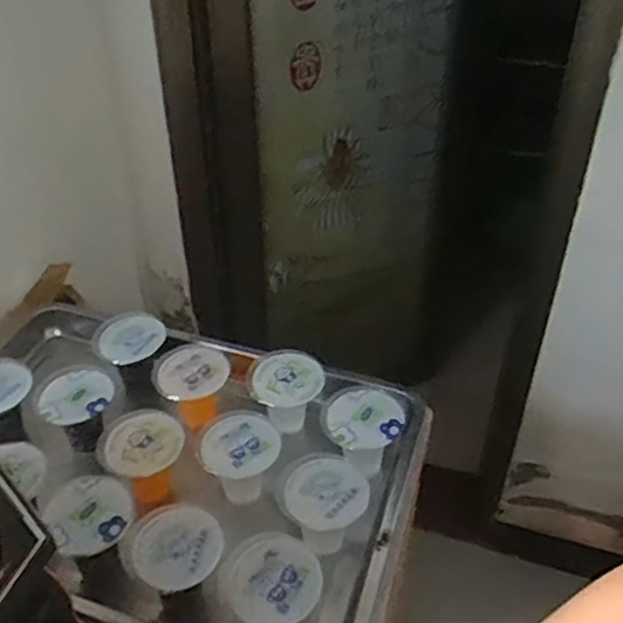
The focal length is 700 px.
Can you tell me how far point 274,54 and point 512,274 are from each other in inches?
33.73

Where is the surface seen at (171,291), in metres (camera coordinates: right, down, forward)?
(-0.301, -0.044, 1.483)

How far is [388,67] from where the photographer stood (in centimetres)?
139.7

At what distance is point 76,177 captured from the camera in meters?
1.34

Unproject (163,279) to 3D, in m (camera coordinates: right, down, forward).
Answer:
(-0.317, -0.069, 1.472)

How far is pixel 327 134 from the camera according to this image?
4.817ft

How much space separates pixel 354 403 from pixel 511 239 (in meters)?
1.02

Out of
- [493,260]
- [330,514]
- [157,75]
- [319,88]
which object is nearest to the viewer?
[330,514]

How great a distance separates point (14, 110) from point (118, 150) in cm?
20.4

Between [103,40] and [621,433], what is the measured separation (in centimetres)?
126.6

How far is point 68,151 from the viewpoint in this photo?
1327 mm

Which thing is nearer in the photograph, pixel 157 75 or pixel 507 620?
pixel 157 75

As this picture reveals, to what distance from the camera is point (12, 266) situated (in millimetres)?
1421

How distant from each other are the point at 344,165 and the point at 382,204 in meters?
0.14

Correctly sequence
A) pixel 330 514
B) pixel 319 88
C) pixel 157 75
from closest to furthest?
pixel 330 514 < pixel 157 75 < pixel 319 88

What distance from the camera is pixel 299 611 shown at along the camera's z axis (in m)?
0.63

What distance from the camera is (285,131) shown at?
1.49m

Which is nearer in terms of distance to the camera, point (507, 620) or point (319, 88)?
point (319, 88)

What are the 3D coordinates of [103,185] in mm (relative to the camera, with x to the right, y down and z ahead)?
(-413, -250, 1357)

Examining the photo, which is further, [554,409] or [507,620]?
[507,620]

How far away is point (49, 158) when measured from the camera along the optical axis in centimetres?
133.0

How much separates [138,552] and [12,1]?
0.96 metres

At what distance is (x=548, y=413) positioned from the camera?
1.46m
